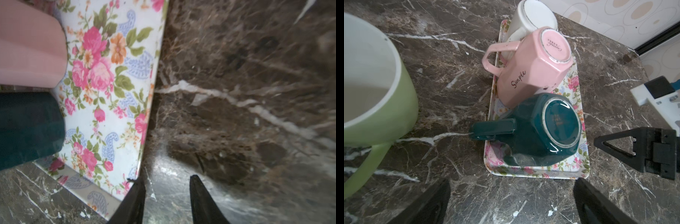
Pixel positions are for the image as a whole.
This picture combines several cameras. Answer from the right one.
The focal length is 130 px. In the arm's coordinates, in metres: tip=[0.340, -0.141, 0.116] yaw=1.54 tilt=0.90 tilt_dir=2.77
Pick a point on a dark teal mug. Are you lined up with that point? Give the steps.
Dark teal mug: at (543, 129)
Going straight down, the gripper lands at: (481, 176)
Error right in the image ≈ 0.026 m
Error up in the image ≈ 0.040 m
Image right, in the arm's axes = (cos(yaw), sin(yaw)) = (cos(1.54), sin(1.54)) = (0.031, 1.000)
Image up, in the arm's axes = (-sin(yaw), cos(yaw)) = (-1.000, 0.031)
Move = error right * image right + error up * image up = 0.026 * (0.031, 1.000) + 0.040 * (-1.000, 0.031) = (-0.039, 0.027) m
New position = tip + move = (0.340, -0.141) + (-0.039, 0.027) = (0.301, -0.114) m
Distance to move = sqrt((-0.039)^2 + 0.027^2) = 0.047 m
Lined up (within 0.02 m)? 0.047 >= 0.02, so no
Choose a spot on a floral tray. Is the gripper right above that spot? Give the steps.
Floral tray: at (527, 172)
Going straight down, the gripper lands at: (481, 176)
Error right in the image ≈ 0.073 m
Error up in the image ≈ 0.004 m
Image right, in the arm's axes = (cos(yaw), sin(yaw)) = (cos(1.54), sin(1.54)) = (0.031, 1.000)
Image up, in the arm's axes = (-sin(yaw), cos(yaw)) = (-1.000, 0.031)
Move = error right * image right + error up * image up = 0.073 * (0.031, 1.000) + 0.004 * (-1.000, 0.031) = (-0.002, 0.073) m
New position = tip + move = (0.340, -0.141) + (-0.002, 0.073) = (0.338, -0.068) m
Distance to move = sqrt((-0.002)^2 + 0.073^2) = 0.073 m
Lined up (within 0.02 m)? 0.073 >= 0.02, so no
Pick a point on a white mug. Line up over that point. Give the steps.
White mug: at (529, 19)
Going straight down, the gripper lands at: (481, 176)
Error right in the image ≈ 0.039 m
Error up in the image ≈ 0.213 m
Image right, in the arm's axes = (cos(yaw), sin(yaw)) = (cos(1.54), sin(1.54)) = (0.031, 1.000)
Image up, in the arm's axes = (-sin(yaw), cos(yaw)) = (-1.000, 0.031)
Move = error right * image right + error up * image up = 0.039 * (0.031, 1.000) + 0.213 * (-1.000, 0.031) = (-0.212, 0.046) m
New position = tip + move = (0.340, -0.141) + (-0.212, 0.046) = (0.128, -0.095) m
Distance to move = sqrt((-0.212)^2 + 0.046^2) = 0.217 m
Already lined up (within 0.02 m)? 0.217 >= 0.02, so no
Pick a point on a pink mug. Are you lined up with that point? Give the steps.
Pink mug: at (534, 66)
Going straight down, the gripper lands at: (481, 176)
Error right in the image ≈ 0.031 m
Error up in the image ≈ 0.116 m
Image right, in the arm's axes = (cos(yaw), sin(yaw)) = (cos(1.54), sin(1.54)) = (0.031, 1.000)
Image up, in the arm's axes = (-sin(yaw), cos(yaw)) = (-1.000, 0.031)
Move = error right * image right + error up * image up = 0.031 * (0.031, 1.000) + 0.116 * (-1.000, 0.031) = (-0.115, 0.035) m
New position = tip + move = (0.340, -0.141) + (-0.115, 0.035) = (0.225, -0.106) m
Distance to move = sqrt((-0.115)^2 + 0.035^2) = 0.120 m
Lined up (within 0.02 m)? 0.120 >= 0.02, so no
